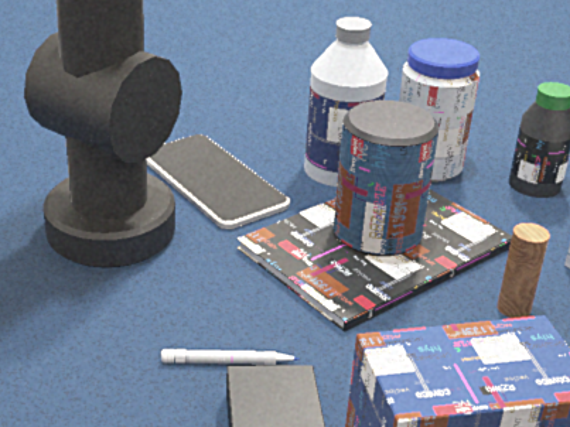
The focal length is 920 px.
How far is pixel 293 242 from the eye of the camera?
2.569 feet

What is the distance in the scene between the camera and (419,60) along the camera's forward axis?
841mm

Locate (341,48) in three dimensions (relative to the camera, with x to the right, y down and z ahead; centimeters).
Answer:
(4.9, -14.7, 83.0)

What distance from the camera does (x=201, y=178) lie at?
34.08 inches

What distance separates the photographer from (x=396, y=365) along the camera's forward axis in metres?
0.442

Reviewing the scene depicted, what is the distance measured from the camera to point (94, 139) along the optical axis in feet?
2.270

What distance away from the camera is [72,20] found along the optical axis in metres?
0.662

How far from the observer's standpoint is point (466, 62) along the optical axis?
0.836 m

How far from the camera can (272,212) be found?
2.729 ft

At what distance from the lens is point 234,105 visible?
101.7cm

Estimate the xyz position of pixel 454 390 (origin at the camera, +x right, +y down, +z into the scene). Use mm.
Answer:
(75, 80, 431)

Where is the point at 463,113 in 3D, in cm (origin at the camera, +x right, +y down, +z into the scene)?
(15.9, -9.1, 86.1)
